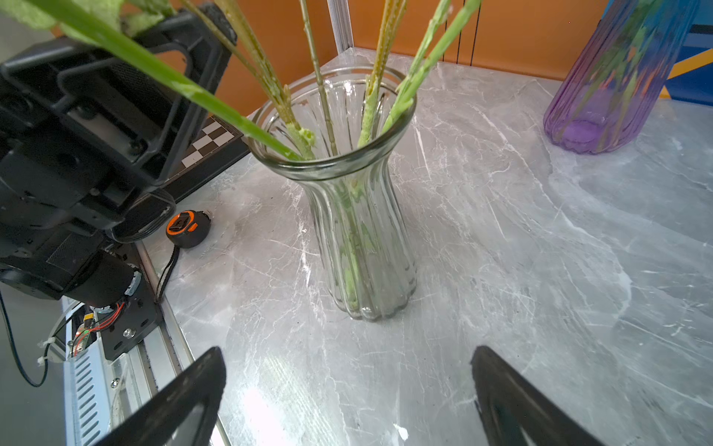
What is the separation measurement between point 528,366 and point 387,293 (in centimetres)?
14.0

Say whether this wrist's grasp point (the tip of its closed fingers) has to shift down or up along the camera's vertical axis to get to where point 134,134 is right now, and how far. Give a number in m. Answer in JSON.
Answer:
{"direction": "up", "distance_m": 0.089}

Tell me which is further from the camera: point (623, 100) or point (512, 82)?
point (512, 82)

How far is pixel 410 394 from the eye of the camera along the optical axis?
0.770 feet

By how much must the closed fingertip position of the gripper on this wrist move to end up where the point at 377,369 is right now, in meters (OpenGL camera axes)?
(0.031, -0.095, -0.158)

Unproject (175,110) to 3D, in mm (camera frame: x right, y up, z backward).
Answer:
(-83, 47, -120)

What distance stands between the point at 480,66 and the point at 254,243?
61.8 cm

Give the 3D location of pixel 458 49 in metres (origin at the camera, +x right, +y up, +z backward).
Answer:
(0.265, 0.369, -0.596)

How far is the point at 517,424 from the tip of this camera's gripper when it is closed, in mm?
55

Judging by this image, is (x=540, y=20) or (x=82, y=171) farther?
(x=540, y=20)

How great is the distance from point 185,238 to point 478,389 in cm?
42.2

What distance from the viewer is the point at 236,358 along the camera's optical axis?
288 millimetres

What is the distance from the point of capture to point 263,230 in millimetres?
396

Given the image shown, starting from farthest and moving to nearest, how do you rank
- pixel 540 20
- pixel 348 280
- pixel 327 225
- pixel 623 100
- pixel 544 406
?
pixel 540 20 → pixel 623 100 → pixel 348 280 → pixel 327 225 → pixel 544 406

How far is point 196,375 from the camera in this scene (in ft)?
0.26

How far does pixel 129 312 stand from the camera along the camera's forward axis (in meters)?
0.35

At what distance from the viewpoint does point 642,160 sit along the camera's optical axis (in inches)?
13.03

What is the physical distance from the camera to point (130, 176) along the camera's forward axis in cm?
13.5

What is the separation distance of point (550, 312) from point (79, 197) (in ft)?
1.23

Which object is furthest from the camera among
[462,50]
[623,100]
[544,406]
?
[462,50]

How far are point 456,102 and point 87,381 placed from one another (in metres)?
0.69

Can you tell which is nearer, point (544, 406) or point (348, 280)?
point (544, 406)

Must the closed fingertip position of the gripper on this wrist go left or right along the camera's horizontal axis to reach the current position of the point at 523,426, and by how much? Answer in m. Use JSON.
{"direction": "right", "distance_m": 0.049}

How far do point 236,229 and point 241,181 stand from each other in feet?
0.37

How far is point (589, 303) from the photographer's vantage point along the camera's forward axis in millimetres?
248

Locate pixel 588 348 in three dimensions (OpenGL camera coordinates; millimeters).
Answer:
(220, -114, -227)

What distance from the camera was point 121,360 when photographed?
1.030ft
